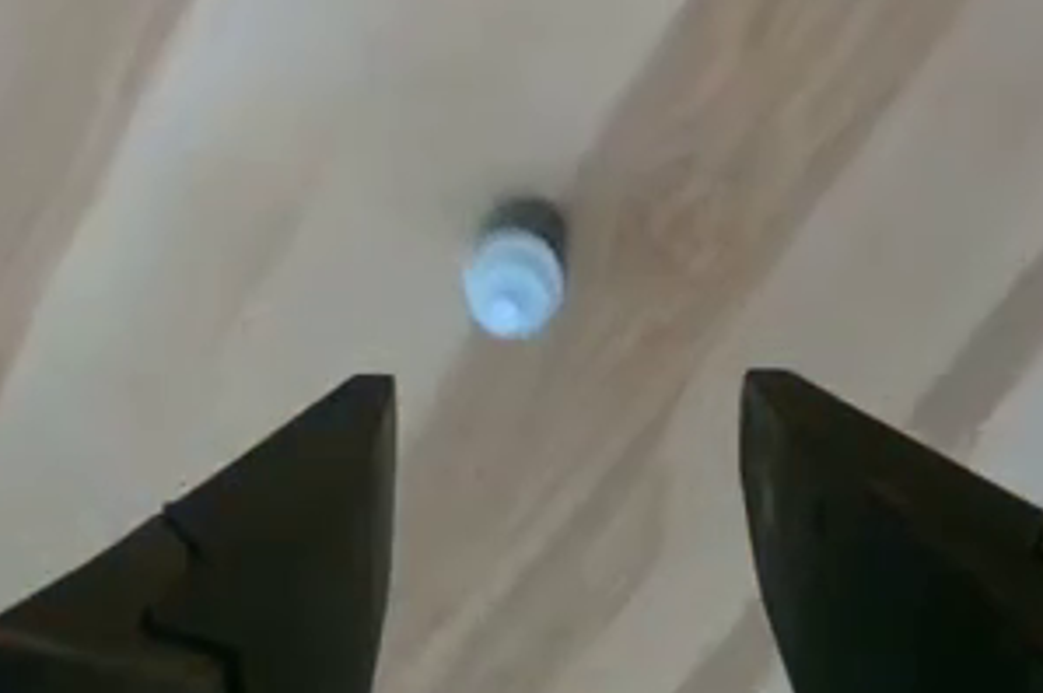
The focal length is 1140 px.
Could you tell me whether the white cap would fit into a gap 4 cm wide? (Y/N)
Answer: Y.
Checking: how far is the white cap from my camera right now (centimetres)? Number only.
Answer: 20.5
